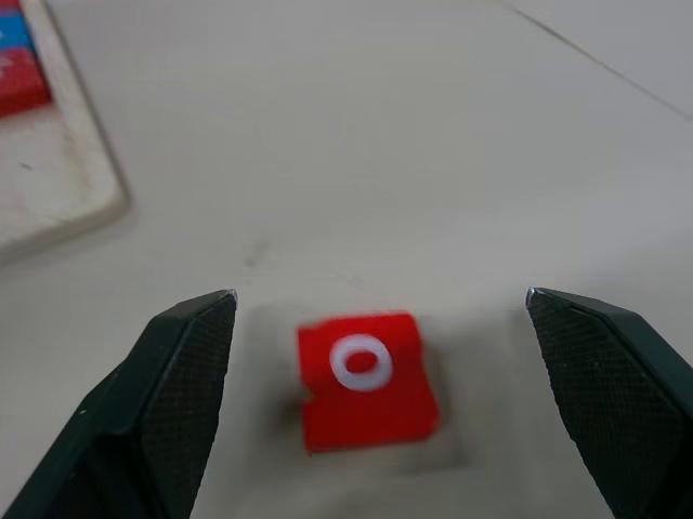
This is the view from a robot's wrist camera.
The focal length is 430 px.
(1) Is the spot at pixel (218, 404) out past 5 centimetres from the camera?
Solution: yes
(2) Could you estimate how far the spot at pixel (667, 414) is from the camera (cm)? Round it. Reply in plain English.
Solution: The image puts the spot at pixel (667, 414) at a depth of 6 centimetres.
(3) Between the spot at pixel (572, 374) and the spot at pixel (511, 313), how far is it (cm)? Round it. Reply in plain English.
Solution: The actual distance between the spot at pixel (511, 313) and the spot at pixel (572, 374) is close to 3 centimetres.
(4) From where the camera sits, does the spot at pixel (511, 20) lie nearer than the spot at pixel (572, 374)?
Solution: no
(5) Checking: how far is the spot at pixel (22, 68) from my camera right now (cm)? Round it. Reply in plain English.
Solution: The camera depth at the spot at pixel (22, 68) is 16 centimetres.
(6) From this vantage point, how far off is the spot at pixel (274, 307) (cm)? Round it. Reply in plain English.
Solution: The spot at pixel (274, 307) sits 11 centimetres from the camera.
